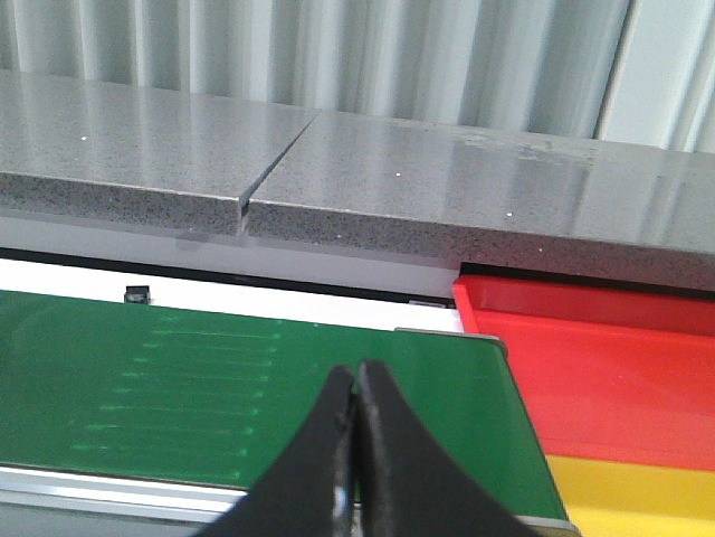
Input: Suppose the image is mirrored across its vertical midline. Is the belt at pixel (x=169, y=382) then right or left of centre?
Output: right
Input: Starting from the middle of the photo, should the arm slide right or left to avoid the belt at pixel (x=169, y=382)?
Output: right
